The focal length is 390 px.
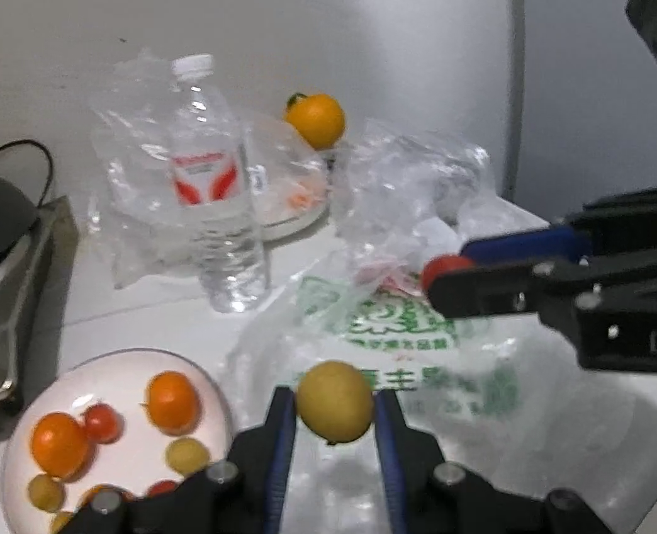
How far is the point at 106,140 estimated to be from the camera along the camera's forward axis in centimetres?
35.3

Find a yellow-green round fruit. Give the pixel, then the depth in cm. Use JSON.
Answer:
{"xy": [335, 409], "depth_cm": 10.5}

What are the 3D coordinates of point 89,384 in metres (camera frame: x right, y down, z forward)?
(-0.185, 0.086, 0.246)

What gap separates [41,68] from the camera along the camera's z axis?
0.419m

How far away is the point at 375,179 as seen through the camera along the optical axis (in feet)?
1.081

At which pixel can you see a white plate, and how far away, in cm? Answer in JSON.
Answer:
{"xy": [118, 367], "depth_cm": 25.6}

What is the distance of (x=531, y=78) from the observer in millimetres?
555

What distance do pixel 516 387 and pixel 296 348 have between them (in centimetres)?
17.0

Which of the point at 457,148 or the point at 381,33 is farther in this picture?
the point at 381,33

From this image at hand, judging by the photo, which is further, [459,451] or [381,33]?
[381,33]

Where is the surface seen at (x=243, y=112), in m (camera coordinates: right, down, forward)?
(-0.098, -0.180, 0.413)

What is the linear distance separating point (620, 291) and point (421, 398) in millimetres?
199

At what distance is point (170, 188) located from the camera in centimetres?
34.3

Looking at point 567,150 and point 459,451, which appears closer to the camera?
point 459,451

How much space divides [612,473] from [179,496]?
0.824 feet

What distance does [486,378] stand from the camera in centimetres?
25.8

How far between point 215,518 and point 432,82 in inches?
33.10

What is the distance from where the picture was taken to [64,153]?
1.644 ft

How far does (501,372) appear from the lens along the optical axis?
261 millimetres

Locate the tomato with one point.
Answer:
(443, 268)
